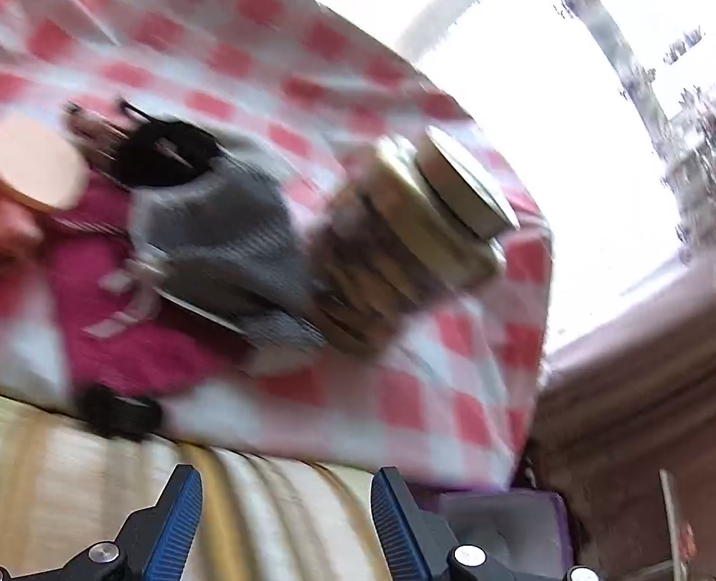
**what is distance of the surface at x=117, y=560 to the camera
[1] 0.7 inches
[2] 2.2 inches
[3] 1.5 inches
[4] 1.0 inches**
2

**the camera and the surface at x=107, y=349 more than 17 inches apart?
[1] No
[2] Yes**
1

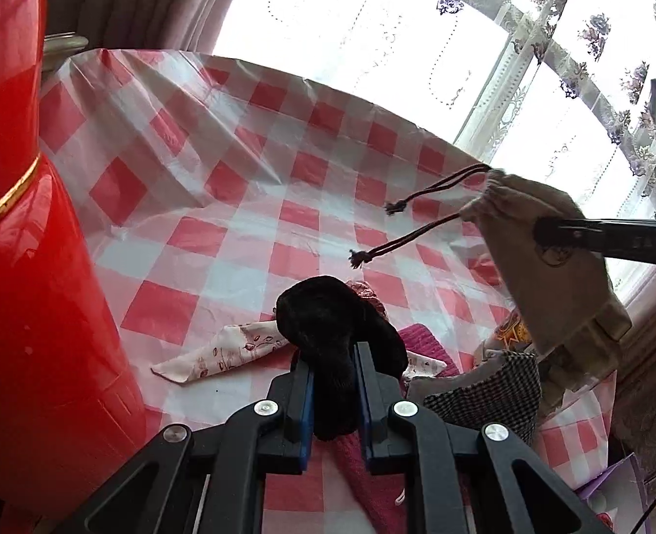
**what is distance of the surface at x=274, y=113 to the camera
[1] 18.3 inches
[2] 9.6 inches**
1

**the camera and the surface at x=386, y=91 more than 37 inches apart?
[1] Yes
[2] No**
2

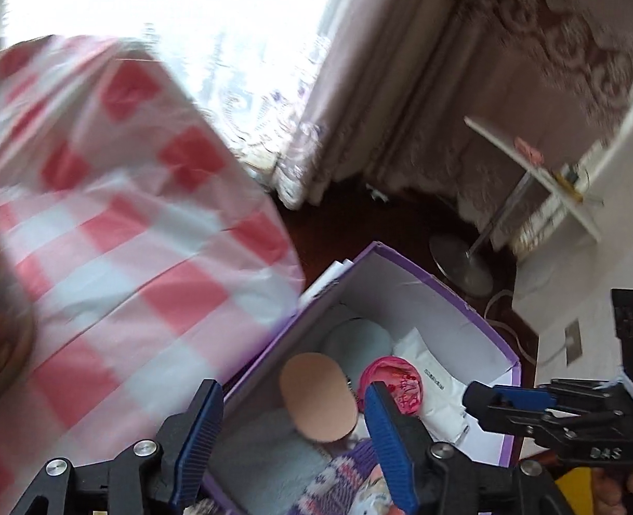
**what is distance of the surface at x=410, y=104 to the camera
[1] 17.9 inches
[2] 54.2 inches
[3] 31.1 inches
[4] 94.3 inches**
2

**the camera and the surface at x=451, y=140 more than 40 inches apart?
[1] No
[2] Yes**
2

